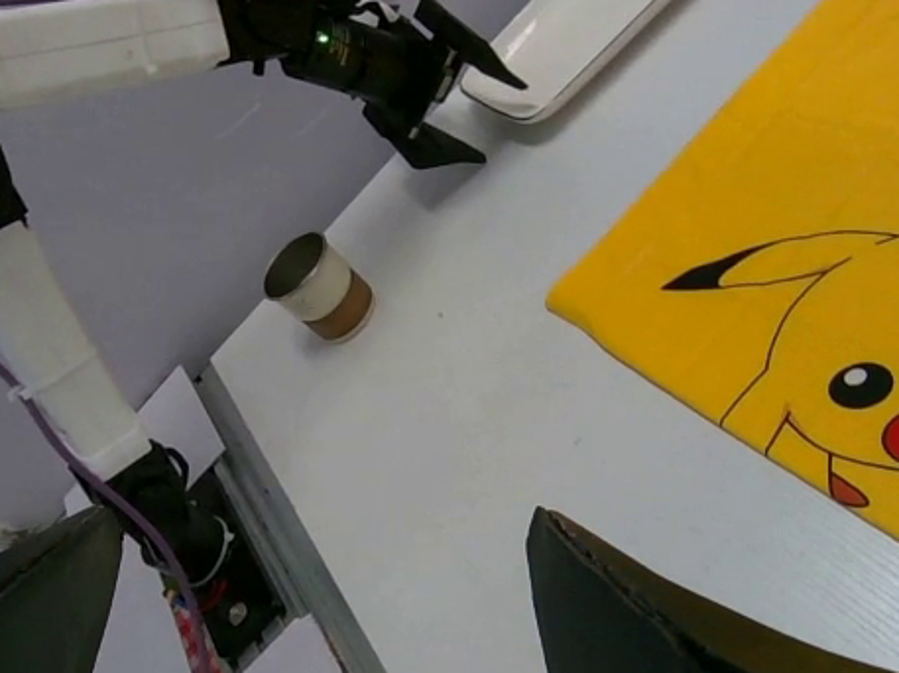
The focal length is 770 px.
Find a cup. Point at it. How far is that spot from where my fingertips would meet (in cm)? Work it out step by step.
Where the fingertips would meet: at (323, 520), depth: about 14.9 cm
Cup: at (309, 280), depth: about 68.3 cm
Ahead = object depth - fingertip depth = 68.3 - 14.9 = 53.4 cm
Right of the fingertips: about -3.5 cm
Down from the fingertips: about -15.3 cm
Total distance = sqrt(ahead^2 + right^2 + down^2) = sqrt(53.4^2 + (-3.5)^2 + (-15.3)^2) = 55.7 cm
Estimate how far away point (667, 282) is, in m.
0.53
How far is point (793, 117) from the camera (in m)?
0.53
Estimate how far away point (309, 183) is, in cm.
88.0
